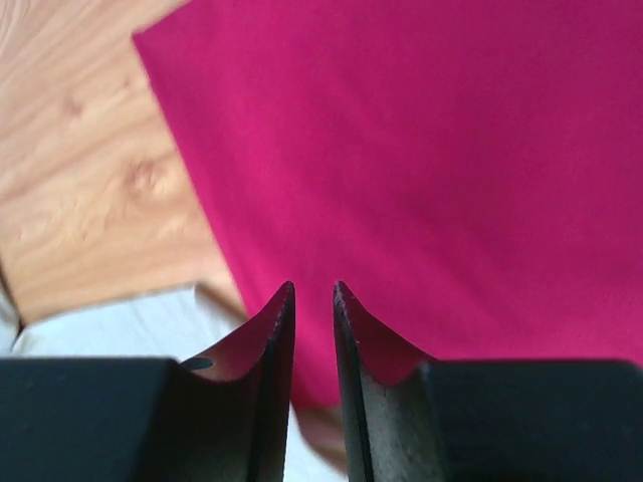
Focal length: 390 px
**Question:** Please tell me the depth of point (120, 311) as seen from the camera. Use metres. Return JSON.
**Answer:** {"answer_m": 0.304}

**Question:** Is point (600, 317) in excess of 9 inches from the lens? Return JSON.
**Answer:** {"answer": false}

